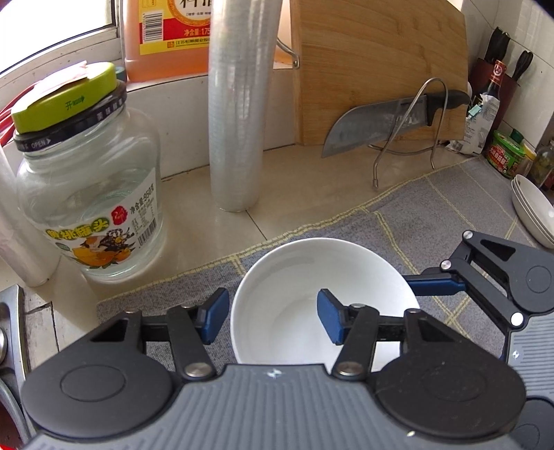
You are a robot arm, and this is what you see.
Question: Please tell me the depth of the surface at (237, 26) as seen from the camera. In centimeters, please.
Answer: 12.0

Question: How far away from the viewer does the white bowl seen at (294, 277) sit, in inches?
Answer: 6.3

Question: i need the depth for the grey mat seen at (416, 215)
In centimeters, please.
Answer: 26.4

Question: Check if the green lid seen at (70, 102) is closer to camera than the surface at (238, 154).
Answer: Yes

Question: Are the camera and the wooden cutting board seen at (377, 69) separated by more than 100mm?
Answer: Yes

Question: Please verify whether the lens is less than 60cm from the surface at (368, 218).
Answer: Yes

